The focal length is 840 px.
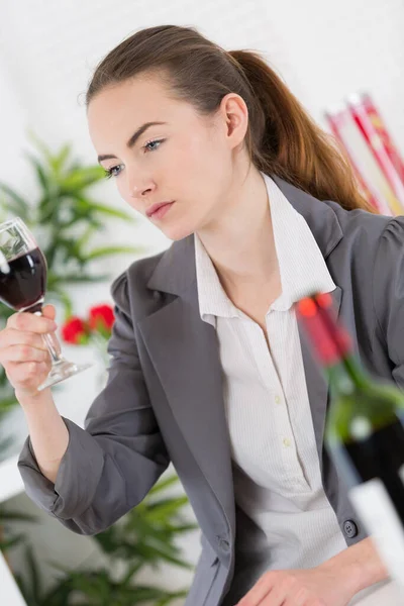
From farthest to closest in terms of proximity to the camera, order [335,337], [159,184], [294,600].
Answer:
[159,184], [294,600], [335,337]

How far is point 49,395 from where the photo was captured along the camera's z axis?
1536mm

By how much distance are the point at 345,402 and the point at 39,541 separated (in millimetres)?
2812

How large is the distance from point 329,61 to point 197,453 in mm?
2226

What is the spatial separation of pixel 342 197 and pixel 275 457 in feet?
1.99

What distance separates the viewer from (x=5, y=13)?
3.63 meters

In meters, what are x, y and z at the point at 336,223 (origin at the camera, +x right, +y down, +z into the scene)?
(0.27, -0.16, 1.67)

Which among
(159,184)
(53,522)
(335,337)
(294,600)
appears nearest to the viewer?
(335,337)

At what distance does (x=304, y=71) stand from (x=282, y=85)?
1.66 metres

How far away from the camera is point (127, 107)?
1.60m

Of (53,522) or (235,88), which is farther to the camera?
(53,522)

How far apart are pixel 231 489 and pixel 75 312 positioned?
200cm

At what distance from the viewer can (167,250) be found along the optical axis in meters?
1.95

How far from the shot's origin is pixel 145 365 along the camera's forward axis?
183 centimetres

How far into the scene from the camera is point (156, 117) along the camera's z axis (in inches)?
62.8

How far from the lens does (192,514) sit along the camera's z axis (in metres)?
3.39

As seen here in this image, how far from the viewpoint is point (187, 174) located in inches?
63.0

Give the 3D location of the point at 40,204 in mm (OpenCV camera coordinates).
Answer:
(-650, -397, 3389)

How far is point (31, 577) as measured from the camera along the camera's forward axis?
3188mm

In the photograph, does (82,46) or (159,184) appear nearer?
(159,184)

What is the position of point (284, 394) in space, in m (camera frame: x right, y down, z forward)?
(0.16, 0.18, 1.65)

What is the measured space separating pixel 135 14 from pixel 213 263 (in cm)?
208
